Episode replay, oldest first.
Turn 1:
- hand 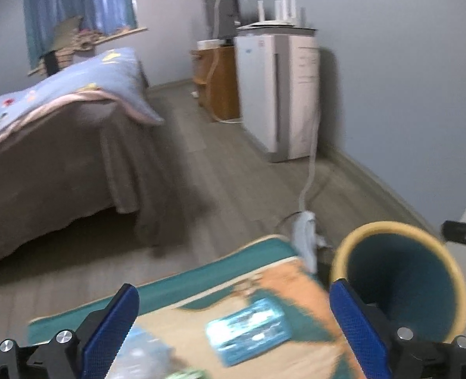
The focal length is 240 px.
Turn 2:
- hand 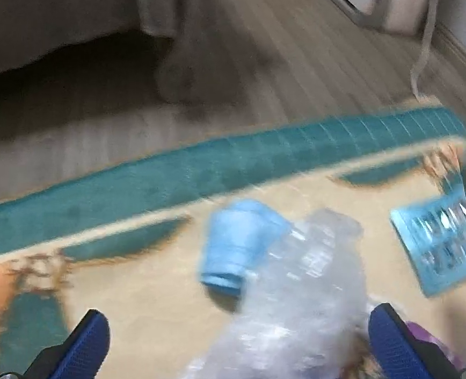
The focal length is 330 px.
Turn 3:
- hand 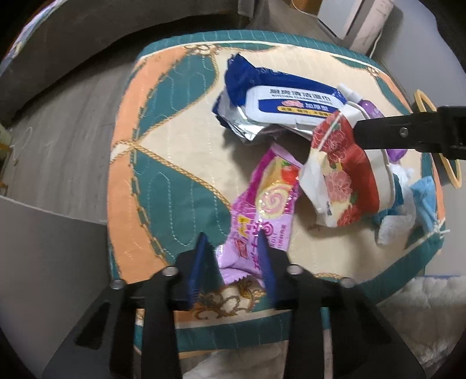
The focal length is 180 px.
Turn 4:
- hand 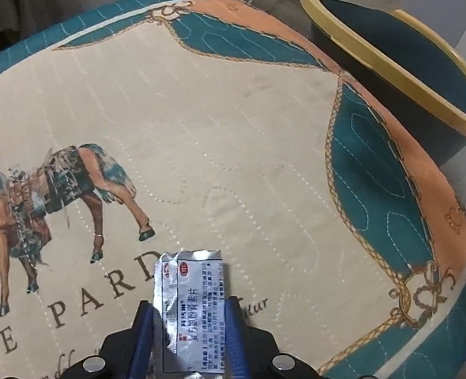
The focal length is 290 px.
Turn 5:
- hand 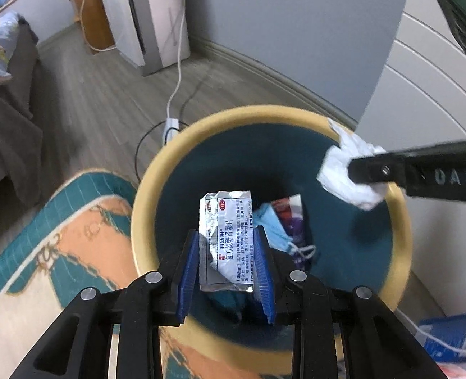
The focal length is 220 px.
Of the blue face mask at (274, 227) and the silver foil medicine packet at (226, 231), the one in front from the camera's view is the silver foil medicine packet.
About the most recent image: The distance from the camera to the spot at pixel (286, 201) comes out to 332 mm.
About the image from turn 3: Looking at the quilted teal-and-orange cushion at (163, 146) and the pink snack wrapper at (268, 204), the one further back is the quilted teal-and-orange cushion.
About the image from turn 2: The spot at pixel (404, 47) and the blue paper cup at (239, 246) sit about 945 mm from each other.
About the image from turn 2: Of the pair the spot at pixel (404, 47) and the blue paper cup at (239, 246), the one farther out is the spot at pixel (404, 47).
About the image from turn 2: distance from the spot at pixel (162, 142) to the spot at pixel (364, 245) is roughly 431 mm
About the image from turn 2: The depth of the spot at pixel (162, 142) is 567 mm.
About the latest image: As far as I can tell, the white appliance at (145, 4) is 520 mm from the camera.
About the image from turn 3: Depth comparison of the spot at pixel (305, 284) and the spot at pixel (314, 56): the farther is the spot at pixel (314, 56).
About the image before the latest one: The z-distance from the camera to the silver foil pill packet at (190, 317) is 109 mm.
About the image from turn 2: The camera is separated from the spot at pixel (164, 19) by 482 mm.
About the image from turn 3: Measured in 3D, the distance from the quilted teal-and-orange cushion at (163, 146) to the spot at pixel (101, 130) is 452 mm.
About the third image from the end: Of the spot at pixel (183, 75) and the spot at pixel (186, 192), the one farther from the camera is the spot at pixel (183, 75).
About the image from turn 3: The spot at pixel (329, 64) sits 202 mm from the camera.
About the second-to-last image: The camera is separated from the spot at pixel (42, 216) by 133 mm.
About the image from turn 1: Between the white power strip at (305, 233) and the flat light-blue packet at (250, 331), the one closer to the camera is the flat light-blue packet.
